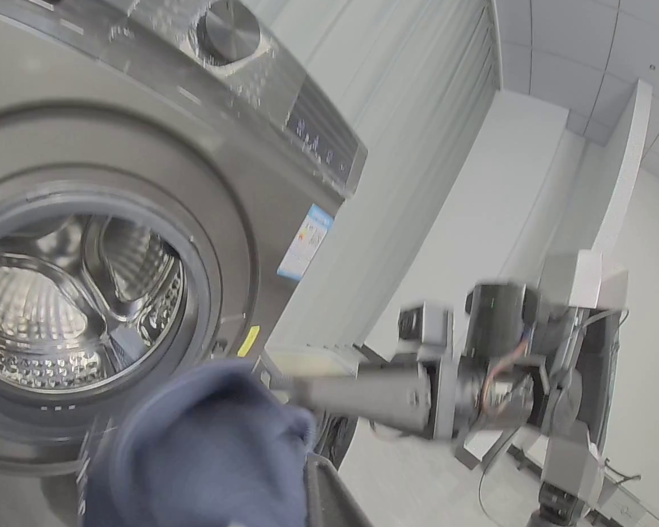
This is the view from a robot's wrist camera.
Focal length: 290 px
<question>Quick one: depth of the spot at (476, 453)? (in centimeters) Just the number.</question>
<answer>152.6</answer>
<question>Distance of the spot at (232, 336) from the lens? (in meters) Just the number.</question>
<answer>0.417</answer>
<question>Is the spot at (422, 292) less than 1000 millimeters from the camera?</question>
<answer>no</answer>
